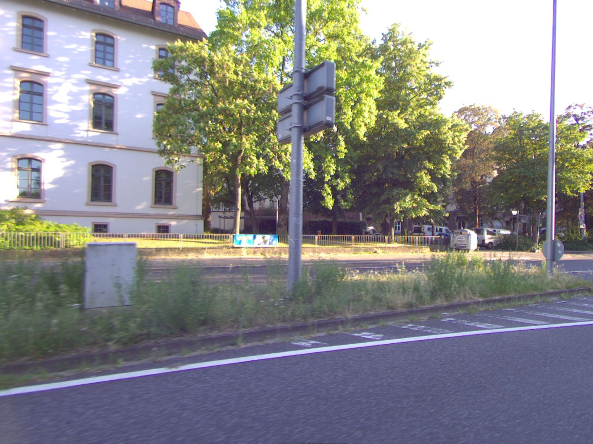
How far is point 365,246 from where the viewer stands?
23.1 metres

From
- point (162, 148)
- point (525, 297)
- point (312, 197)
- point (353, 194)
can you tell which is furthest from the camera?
point (312, 197)

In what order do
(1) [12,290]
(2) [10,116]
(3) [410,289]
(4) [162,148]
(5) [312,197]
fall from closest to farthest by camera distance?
(1) [12,290], (3) [410,289], (4) [162,148], (2) [10,116], (5) [312,197]

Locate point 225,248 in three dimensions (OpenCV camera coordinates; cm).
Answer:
(-373, 135, 1984)

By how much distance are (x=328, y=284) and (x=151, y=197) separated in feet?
67.3

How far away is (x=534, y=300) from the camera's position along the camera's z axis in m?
6.90

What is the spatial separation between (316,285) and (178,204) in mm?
20206

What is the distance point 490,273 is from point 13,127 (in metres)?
24.4

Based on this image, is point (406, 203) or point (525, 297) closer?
point (525, 297)

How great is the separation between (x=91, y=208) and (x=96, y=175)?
6748 mm

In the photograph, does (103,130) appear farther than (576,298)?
Yes

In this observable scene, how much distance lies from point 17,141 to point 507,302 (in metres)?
24.7

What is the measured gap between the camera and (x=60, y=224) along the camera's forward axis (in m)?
18.0

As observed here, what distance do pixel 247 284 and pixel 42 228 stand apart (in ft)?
50.9

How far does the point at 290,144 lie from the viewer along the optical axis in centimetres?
651

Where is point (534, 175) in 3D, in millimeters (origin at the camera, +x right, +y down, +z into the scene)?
(20953, -3923, 30799)

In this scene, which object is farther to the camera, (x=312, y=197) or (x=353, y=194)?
(x=312, y=197)

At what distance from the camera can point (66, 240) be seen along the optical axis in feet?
58.7

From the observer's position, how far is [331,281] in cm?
621

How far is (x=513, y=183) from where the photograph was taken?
28.6 metres

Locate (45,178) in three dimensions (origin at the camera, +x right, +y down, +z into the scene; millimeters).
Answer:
(-14068, -2339, 21596)

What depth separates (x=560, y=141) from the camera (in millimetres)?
27932

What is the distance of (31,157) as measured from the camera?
21.6 meters
